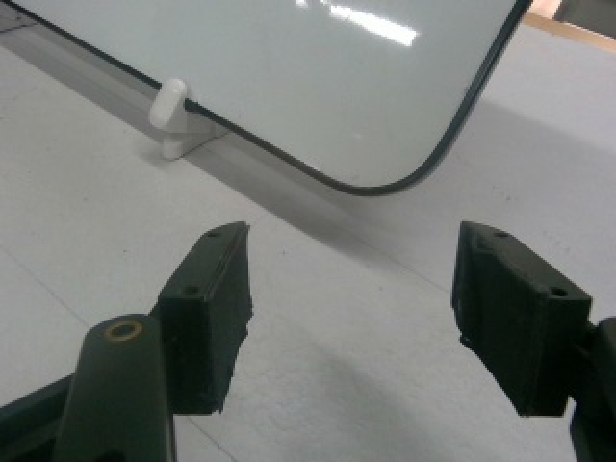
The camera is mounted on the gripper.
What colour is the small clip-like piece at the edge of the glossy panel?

The small clip-like piece is white.

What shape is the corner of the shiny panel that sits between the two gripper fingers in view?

Smoothly rounded

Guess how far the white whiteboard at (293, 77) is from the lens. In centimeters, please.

16.2 cm

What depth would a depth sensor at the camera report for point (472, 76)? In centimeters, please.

13.8 cm

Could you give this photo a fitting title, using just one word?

Gripper

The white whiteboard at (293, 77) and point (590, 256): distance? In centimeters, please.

14.8 cm

